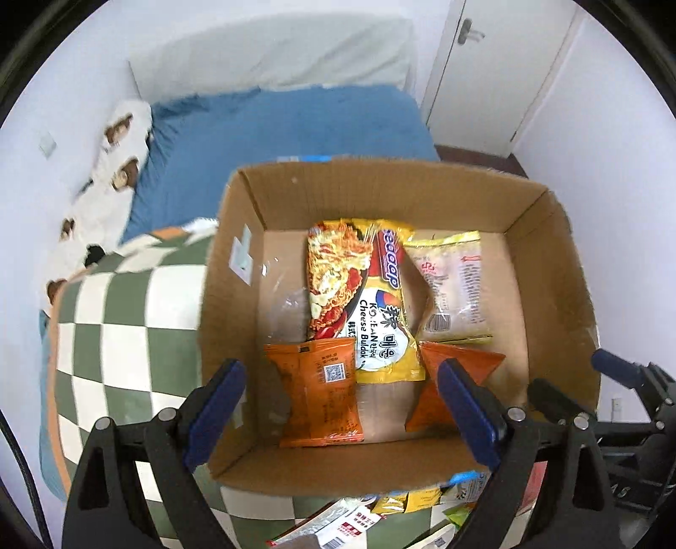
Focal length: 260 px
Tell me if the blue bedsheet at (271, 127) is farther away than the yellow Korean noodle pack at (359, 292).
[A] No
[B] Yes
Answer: B
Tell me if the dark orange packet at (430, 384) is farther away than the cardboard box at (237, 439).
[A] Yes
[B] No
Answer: A
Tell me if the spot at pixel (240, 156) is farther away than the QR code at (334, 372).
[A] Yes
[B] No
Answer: A
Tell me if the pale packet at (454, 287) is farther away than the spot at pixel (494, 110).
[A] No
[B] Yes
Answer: A
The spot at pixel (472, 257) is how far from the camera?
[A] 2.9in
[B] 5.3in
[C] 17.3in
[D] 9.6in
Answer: D
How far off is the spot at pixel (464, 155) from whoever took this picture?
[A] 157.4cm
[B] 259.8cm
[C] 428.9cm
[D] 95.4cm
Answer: A
